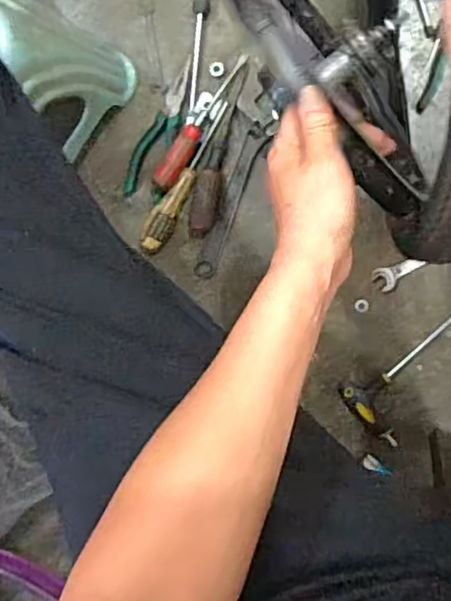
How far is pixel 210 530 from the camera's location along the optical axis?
1.189ft

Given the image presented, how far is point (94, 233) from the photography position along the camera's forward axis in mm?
545

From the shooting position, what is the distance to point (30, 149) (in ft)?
1.842

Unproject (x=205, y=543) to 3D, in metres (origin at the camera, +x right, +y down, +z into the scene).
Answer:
(-0.009, 0.129, 0.360)

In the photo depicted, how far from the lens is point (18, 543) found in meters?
0.775

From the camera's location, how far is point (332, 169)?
0.411 m

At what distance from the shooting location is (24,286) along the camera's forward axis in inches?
20.12

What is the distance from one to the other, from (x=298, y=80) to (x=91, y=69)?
331 mm

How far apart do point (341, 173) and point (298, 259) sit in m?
0.066

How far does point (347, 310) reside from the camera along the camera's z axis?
2.541ft

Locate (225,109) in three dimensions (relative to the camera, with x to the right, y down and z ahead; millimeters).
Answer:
(1, -239, 748)

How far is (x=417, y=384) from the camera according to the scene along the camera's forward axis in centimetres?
77.7

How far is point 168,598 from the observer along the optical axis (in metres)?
0.345

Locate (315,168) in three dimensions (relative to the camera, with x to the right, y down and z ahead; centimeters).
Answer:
(6.2, -9.2, 41.3)

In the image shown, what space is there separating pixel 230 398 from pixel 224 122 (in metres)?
0.456

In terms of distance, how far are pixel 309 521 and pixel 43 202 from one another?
1.102ft
